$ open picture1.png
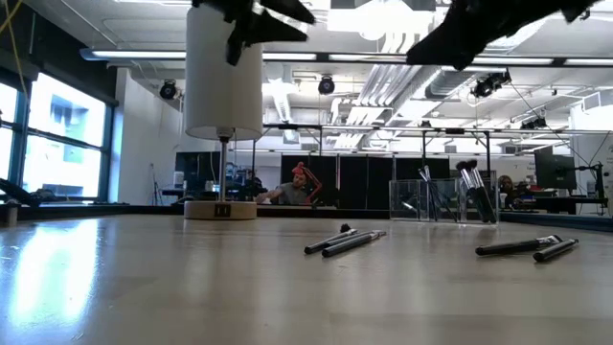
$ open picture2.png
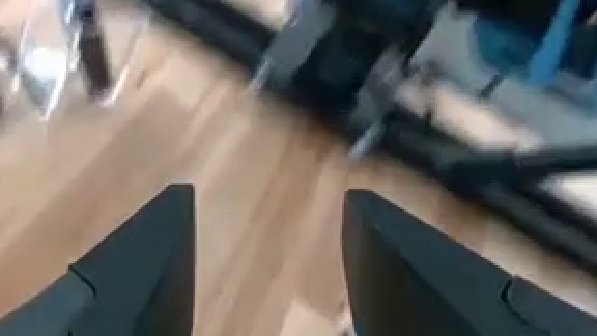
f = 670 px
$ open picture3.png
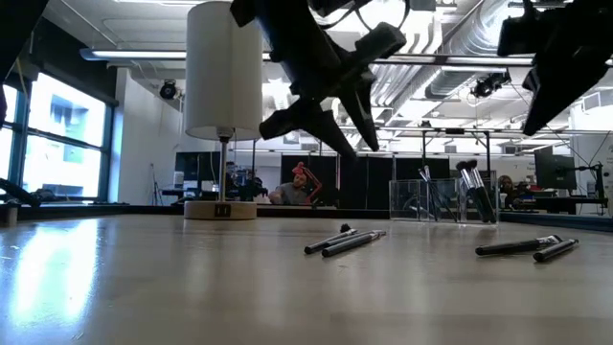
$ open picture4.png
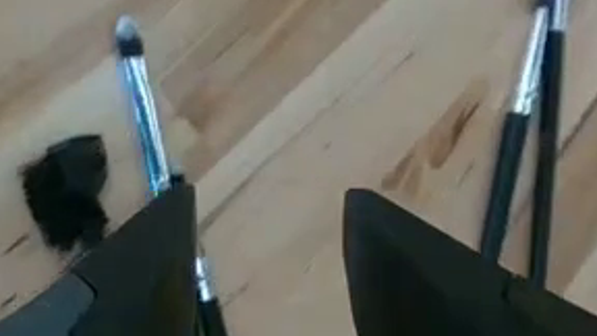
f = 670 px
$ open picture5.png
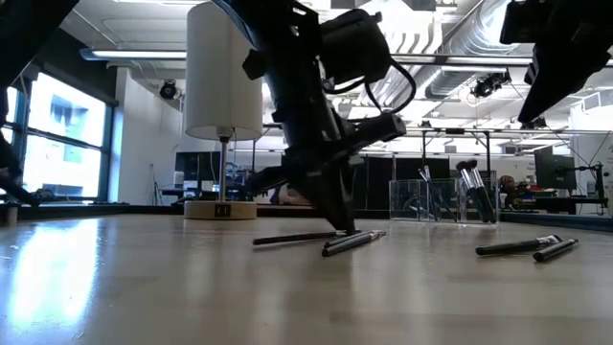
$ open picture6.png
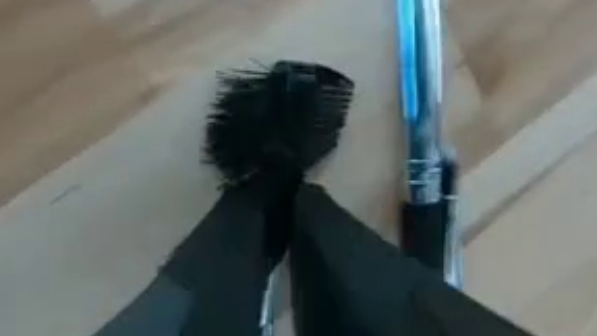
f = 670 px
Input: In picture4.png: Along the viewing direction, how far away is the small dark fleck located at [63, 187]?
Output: The z-distance from the camera to the small dark fleck located at [63, 187] is 0.174 m.
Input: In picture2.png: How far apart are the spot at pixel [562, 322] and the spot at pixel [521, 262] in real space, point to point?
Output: The distance from the spot at pixel [562, 322] to the spot at pixel [521, 262] is 0.566 m.
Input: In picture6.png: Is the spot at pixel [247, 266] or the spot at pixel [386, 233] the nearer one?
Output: Between the spot at pixel [247, 266] and the spot at pixel [386, 233], the one that comes first in depth is the spot at pixel [247, 266].
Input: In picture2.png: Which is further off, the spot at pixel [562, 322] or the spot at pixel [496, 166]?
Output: Measured from the camera, the farther of the spot at pixel [562, 322] and the spot at pixel [496, 166] is the spot at pixel [496, 166].
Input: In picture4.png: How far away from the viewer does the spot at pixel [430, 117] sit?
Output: The camera is separated from the spot at pixel [430, 117] by 0.238 m.
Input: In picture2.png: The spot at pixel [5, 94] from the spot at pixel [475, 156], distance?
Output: A string stretched from the spot at pixel [5, 94] to the spot at pixel [475, 156] would measure 0.398 m.
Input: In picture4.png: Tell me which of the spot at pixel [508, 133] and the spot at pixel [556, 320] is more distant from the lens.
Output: As for the spot at pixel [508, 133] and the spot at pixel [556, 320], the farther away is the spot at pixel [508, 133].
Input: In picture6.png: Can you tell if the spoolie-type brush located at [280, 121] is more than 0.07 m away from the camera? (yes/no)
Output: Yes
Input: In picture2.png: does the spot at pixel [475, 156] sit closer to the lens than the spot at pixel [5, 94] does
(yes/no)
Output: No
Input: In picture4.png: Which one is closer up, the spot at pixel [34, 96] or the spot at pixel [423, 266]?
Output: From the camera's viewpoint, the closer of the spot at pixel [34, 96] and the spot at pixel [423, 266] is the spot at pixel [423, 266].
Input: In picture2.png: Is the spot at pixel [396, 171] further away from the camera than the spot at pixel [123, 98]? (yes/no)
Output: Yes
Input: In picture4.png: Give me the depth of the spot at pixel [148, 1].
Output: The spot at pixel [148, 1] sits 0.185 m from the camera.
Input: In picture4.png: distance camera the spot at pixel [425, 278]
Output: From the look of it, the spot at pixel [425, 278] is 0.079 m from the camera.
